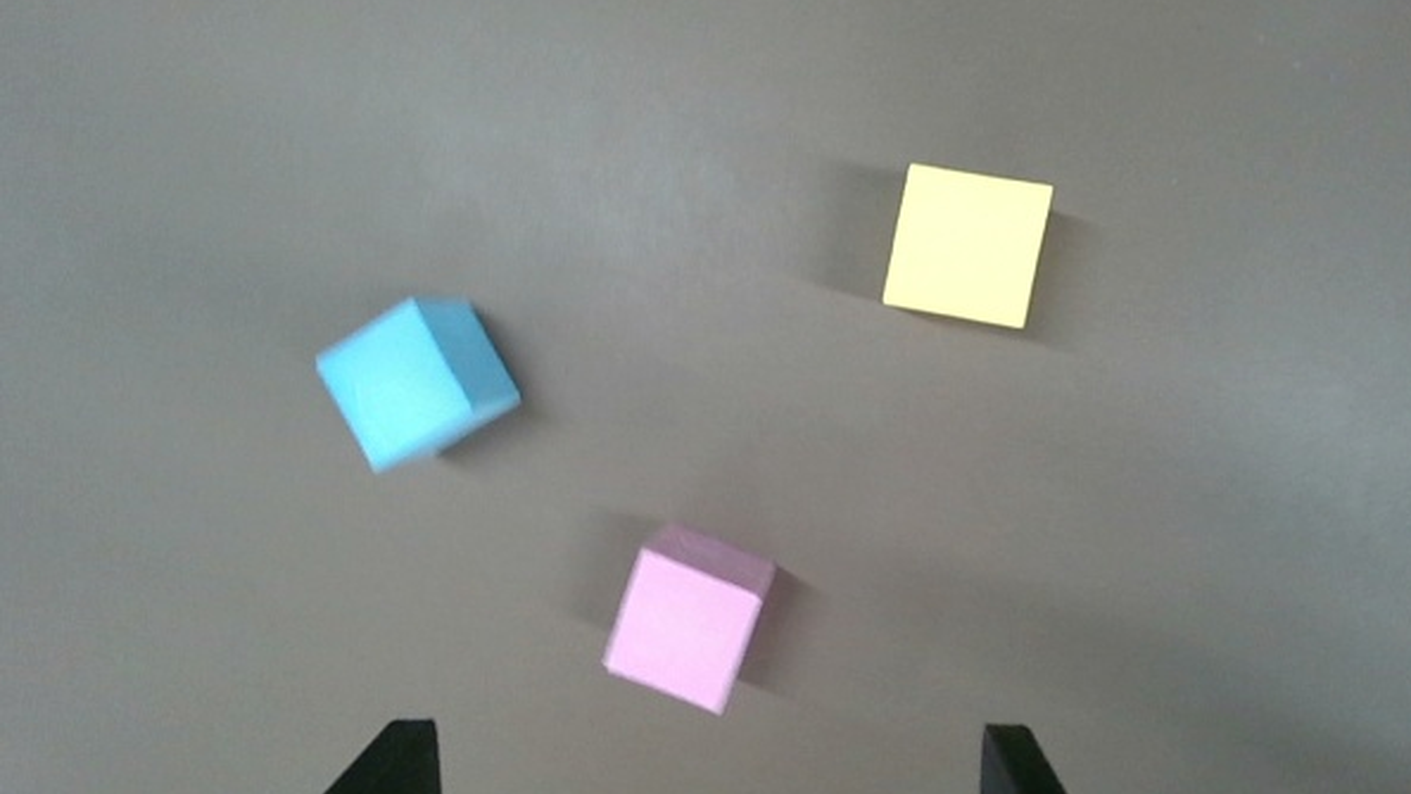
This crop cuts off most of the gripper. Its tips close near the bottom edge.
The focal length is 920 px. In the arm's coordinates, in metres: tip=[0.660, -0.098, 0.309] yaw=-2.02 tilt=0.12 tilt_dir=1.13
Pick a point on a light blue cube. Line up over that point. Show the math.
Light blue cube: at (421, 379)
Spot straight below the gripper: (823, 494)
Offset right in the image ≈ -0.185 m
Offset up in the image ≈ 0.063 m
Image right, in the arm's axes = (cos(yaw), sin(yaw)) = (cos(-2.02), sin(-2.02)) = (-0.434, -0.901)
Image up, in the arm's axes = (-sin(yaw), cos(yaw)) = (0.901, -0.434)
Move = offset right * image right + offset up * image up = -0.185 * (-0.434, -0.901) + 0.063 * (0.901, -0.434) = (0.137, 0.139) m
New position = tip + move = (0.660, -0.098) + (0.137, 0.139) = (0.797, 0.041) m
Length of the move = sqrt(0.137^2 + 0.139^2) = 0.195 m
Lined up before moving (within 0.02 m)? 0.195 >= 0.02, so no
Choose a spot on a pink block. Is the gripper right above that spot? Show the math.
Pink block: at (685, 614)
Spot straight below the gripper: (823, 494)
Offset right in the image ≈ -0.061 m
Offset up in the image ≈ -0.048 m
Image right, in the arm's axes = (cos(yaw), sin(yaw)) = (cos(-2.02), sin(-2.02)) = (-0.434, -0.901)
Image up, in the arm's axes = (-sin(yaw), cos(yaw)) = (0.901, -0.434)
Move = offset right * image right + offset up * image up = -0.061 * (-0.434, -0.901) + (-0.048) * (0.901, -0.434) = (-0.017, 0.076) m
New position = tip + move = (0.660, -0.098) + (-0.017, 0.076) = (0.643, -0.022) m
Length of the move = sqrt((-0.017)^2 + 0.076^2) = 0.078 m
Lined up (within 0.02 m)? 0.078 >= 0.02, so no
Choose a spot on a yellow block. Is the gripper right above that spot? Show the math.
Yellow block: at (967, 243)
Spot straight below the gripper: (823, 494)
Offset right in the image ≈ 0.067 m
Offset up in the image ≈ 0.119 m
Image right, in the arm's axes = (cos(yaw), sin(yaw)) = (cos(-2.02), sin(-2.02)) = (-0.434, -0.901)
Image up, in the arm's axes = (-sin(yaw), cos(yaw)) = (0.901, -0.434)
Move = offset right * image right + offset up * image up = 0.067 * (-0.434, -0.901) + 0.119 * (0.901, -0.434) = (0.078, -0.112) m
New position = tip + move = (0.660, -0.098) + (0.078, -0.112) = (0.738, -0.210) m
Length of the move = sqrt(0.078^2 + (-0.112)^2) = 0.136 m
Lined up (within 0.02 m)? 0.136 >= 0.02, so no
